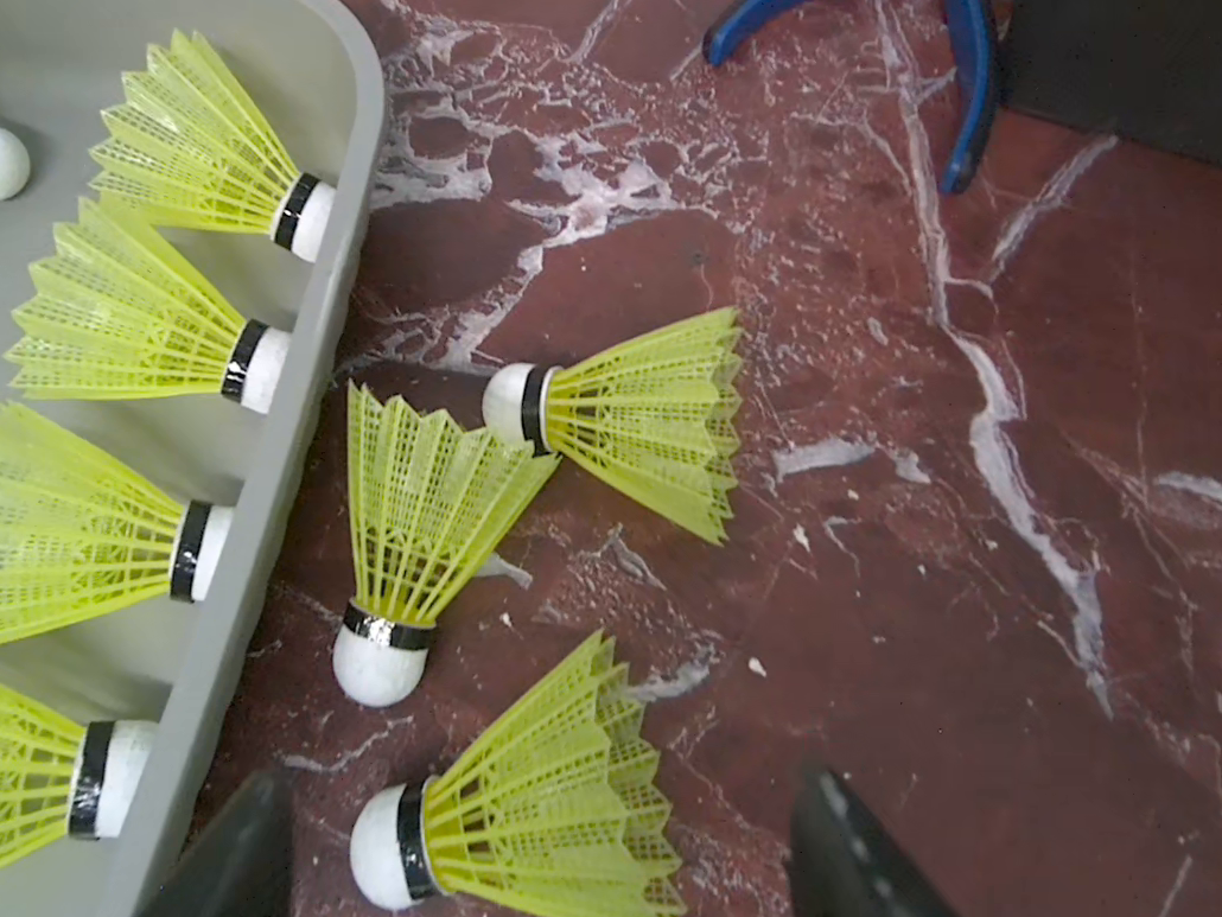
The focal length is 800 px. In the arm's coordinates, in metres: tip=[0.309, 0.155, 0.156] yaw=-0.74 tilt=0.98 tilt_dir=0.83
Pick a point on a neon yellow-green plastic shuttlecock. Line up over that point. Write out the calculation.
Neon yellow-green plastic shuttlecock: pixel (529, 829)
Spot straight below the gripper: (540, 824)
Error right in the image ~ -0.003 m
Error up in the image ~ -0.001 m
Image right, in the arm's axes = (cos(yaw), sin(yaw)) = (cos(-0.74), sin(-0.74)) = (0.738, -0.674)
Image up, in the arm's axes = (-sin(yaw), cos(yaw)) = (0.674, 0.738)
Move = error right * image right + error up * image up = -0.003 * (0.738, -0.674) + (-0.001) * (0.674, 0.738) = (-0.003, 0.001) m
Goal = tip + move = (0.309, 0.155) + (-0.003, 0.001) = (0.306, 0.156) m
Length of the move = sqrt((-0.003)**2 + 0.001**2) = 0.003 m
Lined up before the move (within 0.02 m)? 0.003 < 0.02, so yes
